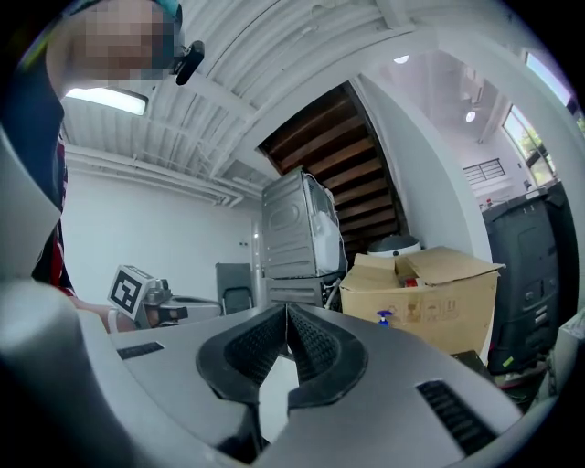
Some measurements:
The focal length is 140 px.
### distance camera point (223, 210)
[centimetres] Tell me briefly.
In this image, the depth of point (223, 210) is roughly 231.0 cm.

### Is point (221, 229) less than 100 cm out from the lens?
no

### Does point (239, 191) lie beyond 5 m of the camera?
no

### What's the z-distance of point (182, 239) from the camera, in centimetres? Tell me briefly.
Point (182, 239) has a depth from the camera of 170.3 cm.

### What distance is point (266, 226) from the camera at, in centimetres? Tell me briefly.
The estimated depth of point (266, 226) from the camera is 114.7 cm.

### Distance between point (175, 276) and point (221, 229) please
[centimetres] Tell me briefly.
Measured point to point, point (175, 276) and point (221, 229) are 103.7 cm apart.

